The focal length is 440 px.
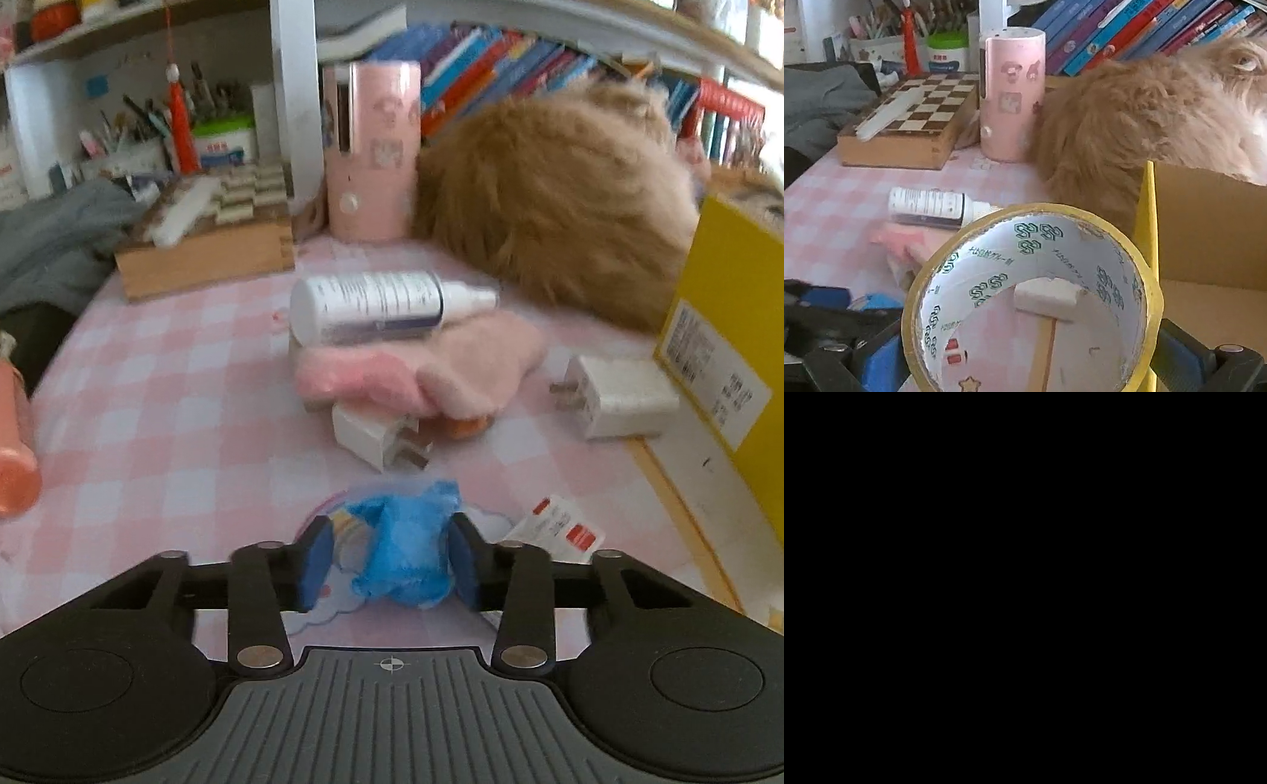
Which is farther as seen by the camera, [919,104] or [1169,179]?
[919,104]

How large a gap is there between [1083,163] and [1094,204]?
4.3 centimetres

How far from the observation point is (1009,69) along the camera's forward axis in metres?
0.518

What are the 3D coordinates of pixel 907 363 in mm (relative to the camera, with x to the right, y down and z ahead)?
(-30, 42, 104)

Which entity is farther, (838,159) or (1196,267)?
(838,159)

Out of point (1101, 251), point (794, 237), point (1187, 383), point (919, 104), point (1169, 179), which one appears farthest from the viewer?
point (919, 104)

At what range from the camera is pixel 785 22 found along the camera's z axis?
83.8cm

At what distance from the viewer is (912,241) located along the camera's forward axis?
374mm

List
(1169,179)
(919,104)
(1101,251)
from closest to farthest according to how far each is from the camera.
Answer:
(1101,251), (1169,179), (919,104)

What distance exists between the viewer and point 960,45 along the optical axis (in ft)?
2.569

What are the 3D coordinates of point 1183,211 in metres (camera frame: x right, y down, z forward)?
(0.130, 0.012, 0.349)

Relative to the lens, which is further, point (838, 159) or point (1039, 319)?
point (838, 159)

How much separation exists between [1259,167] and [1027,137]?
0.955 ft

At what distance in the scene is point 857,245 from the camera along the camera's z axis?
1.420 feet

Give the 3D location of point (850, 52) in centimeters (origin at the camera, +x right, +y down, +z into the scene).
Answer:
(-39.6, -32.9, 91.3)

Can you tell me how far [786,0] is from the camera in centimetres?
86.7

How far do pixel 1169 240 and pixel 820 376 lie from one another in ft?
1.101

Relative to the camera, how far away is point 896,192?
392 millimetres

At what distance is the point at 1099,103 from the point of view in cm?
46.9

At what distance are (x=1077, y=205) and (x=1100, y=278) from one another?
0.291 m

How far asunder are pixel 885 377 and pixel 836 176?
1.668ft

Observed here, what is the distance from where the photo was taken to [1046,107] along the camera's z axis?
54.1 centimetres

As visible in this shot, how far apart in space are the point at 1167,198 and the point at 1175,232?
0.035 metres
